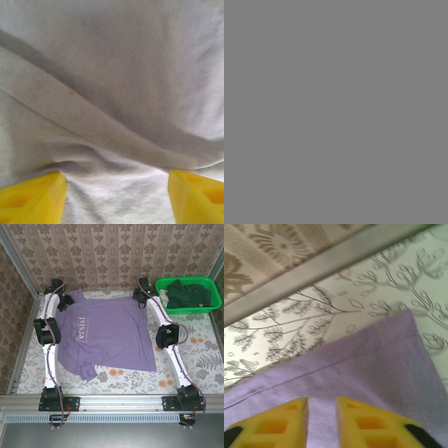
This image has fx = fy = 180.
[INFO] gripper move to the gray rail seen at (x=310, y=275) (L/R, U/D, F/B) (inches; use signs: + is left and down and forward): 0.3, -2.1, 3.3
